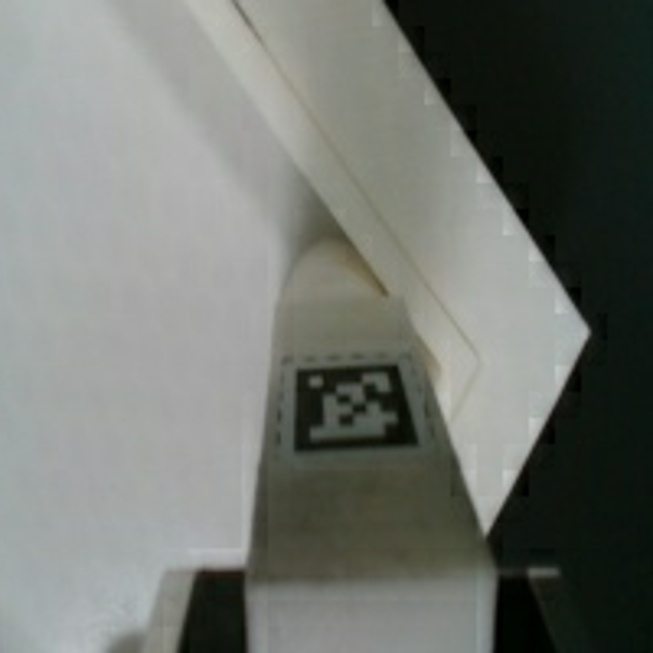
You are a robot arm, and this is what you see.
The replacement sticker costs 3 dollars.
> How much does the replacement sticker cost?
The replacement sticker costs 3 dollars.
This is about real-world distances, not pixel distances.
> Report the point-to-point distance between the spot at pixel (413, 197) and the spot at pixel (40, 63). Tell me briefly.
Just about 10.0 cm.
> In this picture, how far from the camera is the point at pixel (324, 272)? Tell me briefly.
About 14.1 cm from the camera.
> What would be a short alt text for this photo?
Gripper finger touching a pale panel
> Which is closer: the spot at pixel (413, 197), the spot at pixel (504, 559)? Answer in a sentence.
It's the spot at pixel (413, 197).
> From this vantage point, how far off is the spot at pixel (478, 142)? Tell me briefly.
Somewhere near 15.0 cm.
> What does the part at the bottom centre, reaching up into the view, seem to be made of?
It seems to be made of pale, smooth plastic.
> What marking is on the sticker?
A black and white square code
